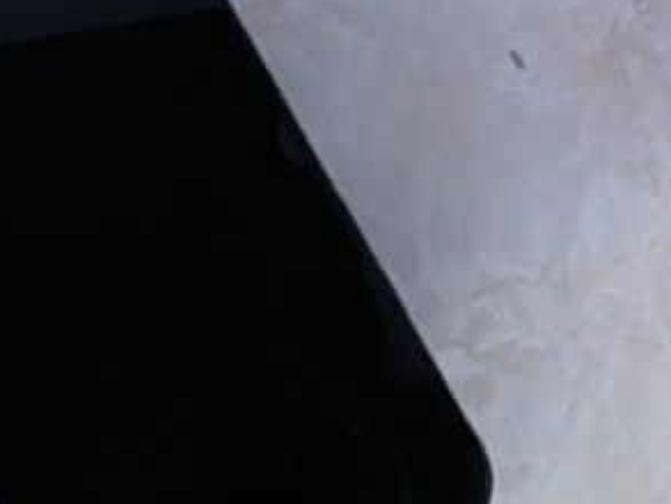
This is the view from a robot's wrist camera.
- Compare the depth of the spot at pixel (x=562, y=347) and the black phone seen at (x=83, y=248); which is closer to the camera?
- the black phone seen at (x=83, y=248)
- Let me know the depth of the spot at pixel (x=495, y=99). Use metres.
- 0.163 metres
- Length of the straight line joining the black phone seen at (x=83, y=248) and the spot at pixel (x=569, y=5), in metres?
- 0.130 metres
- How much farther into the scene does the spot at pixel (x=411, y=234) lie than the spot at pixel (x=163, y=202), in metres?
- 0.030 metres
